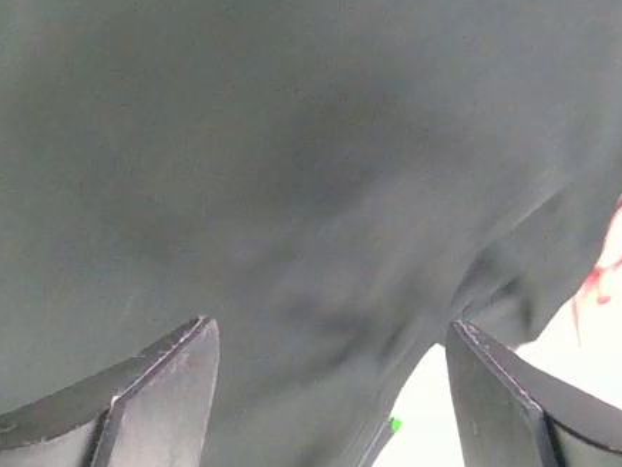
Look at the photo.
The actual distance between the point at <349, 127> and the point at <41, 457> is close to 15.6 centimeters.
The actual distance between the point at <98, 356> and the point at <554, 235> is close to 19.4 centimeters.
The actual distance between the point at <478, 288> and the point at <400, 303> is close to 4.0 centimeters.
The distance from the camera to the point at <497, 70> comes out to 21.6 centimeters.
